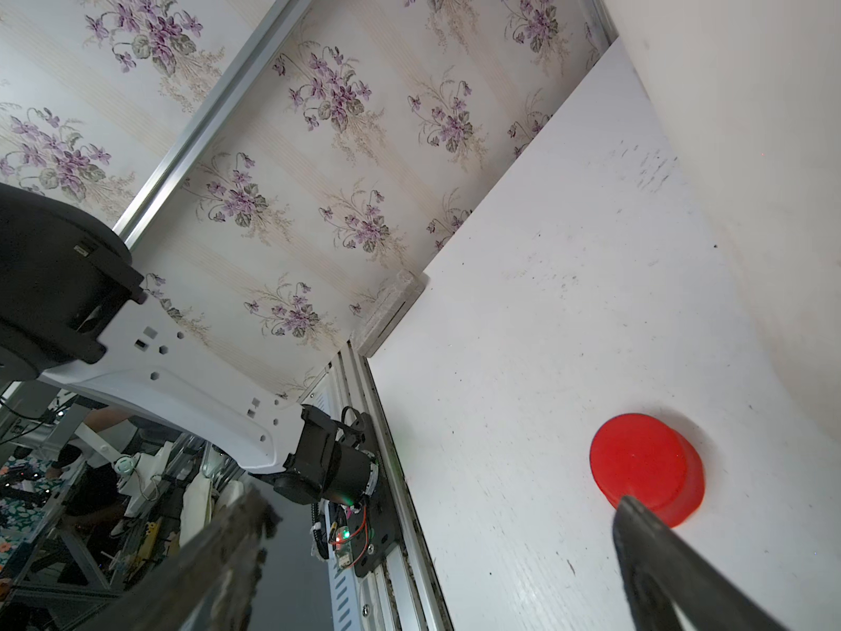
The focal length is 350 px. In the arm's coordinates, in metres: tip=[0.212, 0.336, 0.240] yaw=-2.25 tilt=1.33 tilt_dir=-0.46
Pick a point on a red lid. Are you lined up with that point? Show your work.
Red lid: at (646, 463)
Going straight down, the gripper lands at: (681, 618)
Gap right in the image ~ 0.020 m (measured parallel to the ground, though from here the point appears left of the landing spot)
Gap up in the image ~ 0.075 m
Image right, in the arm's axes = (cos(yaw), sin(yaw)) = (cos(-2.25), sin(-2.25)) = (-0.628, -0.778)
Image up, in the arm's axes = (-sin(yaw), cos(yaw)) = (0.778, -0.628)
Move = gap right * image right + gap up * image up = 0.020 * (-0.628, -0.778) + 0.075 * (0.778, -0.628) = (0.046, -0.063) m
Target = tip + move = (0.212, 0.336) + (0.046, -0.063) = (0.258, 0.273) m
Length of the move = sqrt(0.046**2 + (-0.063)**2) = 0.078 m
Lined up (within 0.02 m)? 0.078 >= 0.02, so no
